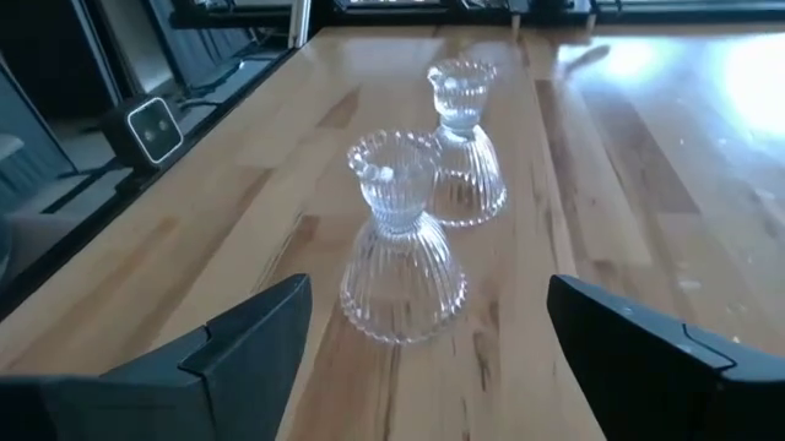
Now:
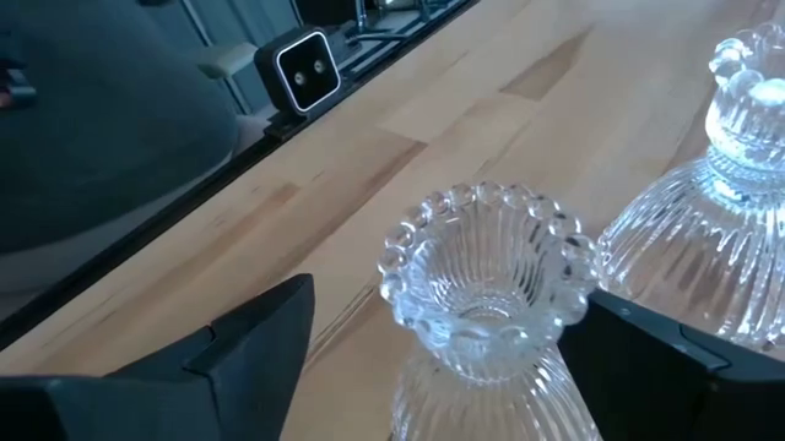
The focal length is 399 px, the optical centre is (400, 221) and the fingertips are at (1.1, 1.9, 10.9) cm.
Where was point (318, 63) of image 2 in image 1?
[162, 122]
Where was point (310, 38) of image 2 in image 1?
[152, 102]
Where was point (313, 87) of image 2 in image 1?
[161, 143]
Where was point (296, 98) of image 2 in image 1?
[149, 152]
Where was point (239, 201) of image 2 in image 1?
[118, 243]
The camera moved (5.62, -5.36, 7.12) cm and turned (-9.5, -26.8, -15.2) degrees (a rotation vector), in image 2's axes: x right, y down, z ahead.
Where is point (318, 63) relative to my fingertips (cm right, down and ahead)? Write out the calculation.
In image 1: (162, 122)
Lens distortion: small
With the camera's turn undone = (162, 122) rotated by (9.5, 26.8, 15.2) degrees = (402, 34)
Disparity in x = 402 − 318 = 84 px
Pixels from centre = 402 − 400 = 2 px
Depth = (focal length × move right − pixels from centre × move ahead) ÷ disparity = (399 × 5.62 − 2 × 7.12) ÷ 84 = (2242.38 − 14.24) ÷ 84 = 2228.14 ÷ 84 = 26.5 cm
Right of the camera = (x − centre x) × depth ÷ focal length = (318 − 400) × 26.5 ÷ 399 = -5.4 cm
Down from the camera = (y − centre y) × depth ÷ focal length = (63 − 221) × 26.5 ÷ 399 = -10.5 cm
Offset = (right, down, depth) − fingertips = (-5.4, -10.5, 26.5) − (1.1, 1.9, 10.9) = (-6.5, -12.4, 15.6) cm
Between the fingers? no
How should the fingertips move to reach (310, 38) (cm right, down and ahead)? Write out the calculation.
In image 1: (152, 102)
Lens distortion: small
With the camera's turn undone = (152, 102) rotated by (9.5, 26.8, 15.2) degrees = (398, 13)
Disparity in x = 398 − 310 = 88 px
Pixels from centre = 398 − 400 = -2 px
Depth = (focal length × move right − pixels from centre × move ahead) ÷ disparity = (399 × 5.62 − (-2) × 7.12) ÷ 88 = (2242.38 − (-14.24)) ÷ 88 = 2256.62 ÷ 88 = 25.6 cm
Right of the camera ≈ -5.8 cm
Down from the camera ≈ -11.9 cm
Offset = (right, down, depth) − fingertips = (-5.8, -11.9, 25.6) − (1.1, 1.9, 10.9) = (-6.9, -13.8, 14.7) cm
Between the fingers? no
